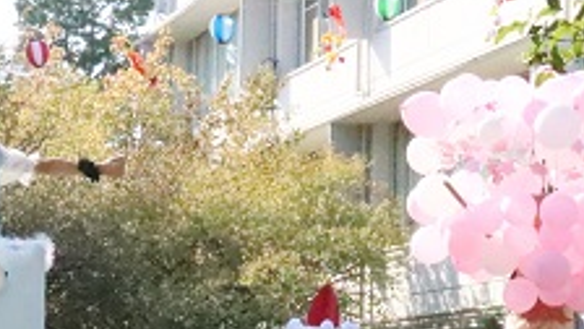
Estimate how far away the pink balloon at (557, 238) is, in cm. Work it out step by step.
Endpoints: (538, 234), (572, 240)
True span ~ 16.4 cm
Span in the image = sqrt((572 - 538)**2 + (240 - 234)**2) = 35 px
Focal length ~ 2050 px
Depth = focal length * true span / span in the image = 2050 * 16.4 / 35 = 960.6 cm
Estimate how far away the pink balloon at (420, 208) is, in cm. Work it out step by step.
Endpoints: (415, 186), (429, 222)
True span ~ 19.7 cm
Span in the image = sqrt((429 - 415)**2 + (222 - 186)**2) = 39 px
Depth = focal length * true span / span in the image = 2050 * 19.7 / 39 = 1035.5 cm
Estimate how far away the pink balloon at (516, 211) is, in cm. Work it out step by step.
Endpoints: (501, 209), (537, 209)
True span ~ 17.3 cm
Span in the image = 537 - 501 = 36 px
Depth = focal length * true span / span in the image = 2050 * 17.3 / 36 = 985.1 cm
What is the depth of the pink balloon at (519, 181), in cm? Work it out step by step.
Endpoints: (496, 184), (541, 185)
True span ~ 21.5 cm
Span in the image = sqrt((541 - 496)**2 + (185 - 184)**2) = 45 px
Depth = focal length * true span / span in the image = 2050 * 21.5 / 45 = 979.4 cm
